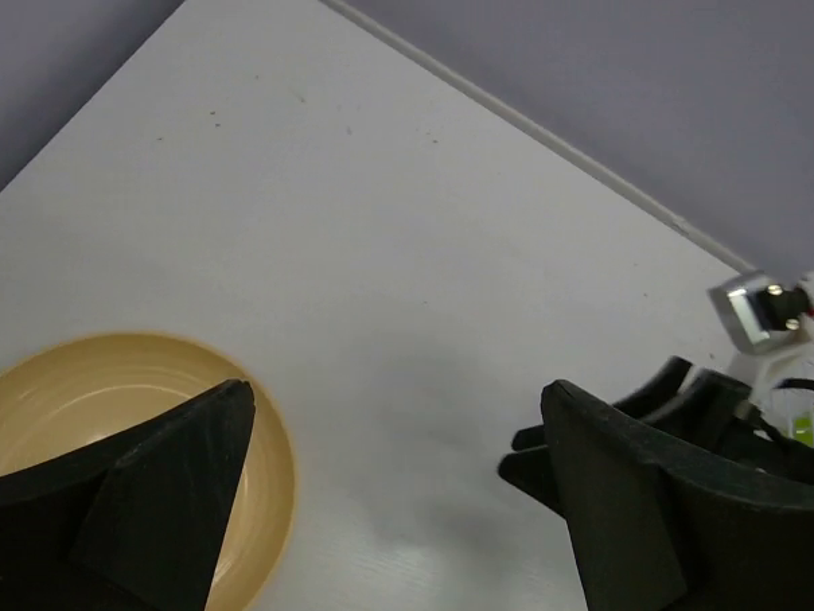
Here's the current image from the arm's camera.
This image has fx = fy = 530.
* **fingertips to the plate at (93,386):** 269 millimeters
